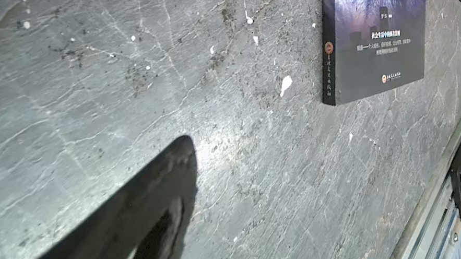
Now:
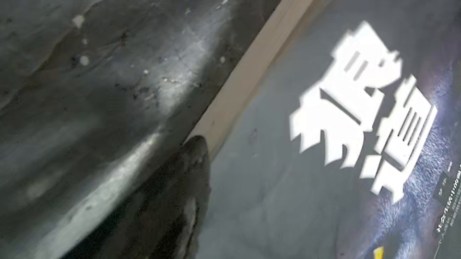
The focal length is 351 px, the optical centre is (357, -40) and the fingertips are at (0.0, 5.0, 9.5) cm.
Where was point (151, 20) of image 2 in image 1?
[78, 2]
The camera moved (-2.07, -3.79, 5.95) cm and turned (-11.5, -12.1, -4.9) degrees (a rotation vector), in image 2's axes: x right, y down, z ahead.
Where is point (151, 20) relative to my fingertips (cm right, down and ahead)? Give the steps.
Same point in image 1: (78, 2)
Lens distortion: small
With the camera's turn undone = (78, 2) rotated by (11.5, 12.1, 4.9) degrees = (183, -88)
Parallax in y = -88 - 20 = -108 px
Pixels from centre = -88 - (-40) = -48 px
Depth = (focal length * move down - pixels from centre * move ahead) / parallax = (351 * (-3.79) - (-48) * 5.95) / (-108) = (-1330.29 - (-285.6)) / (-108) = -1044.69 / (-108) = 9.7 cm
Right of the camera = (x - centre x) * depth / focal length = (151 - 357) * 9.7 / 351 = -5.7 cm
Down from the camera = (y - centre y) * depth / focal length = (20 - (-40)) * 9.7 / 351 = 1.7 cm
From the fingertips = (right, down, depth) - fingertips = (-5.7, 1.7, 9.7) - (0.0, 5.0, 9.5) = (-5.7, -3.3, 0.2) cm
Between the fingers? no
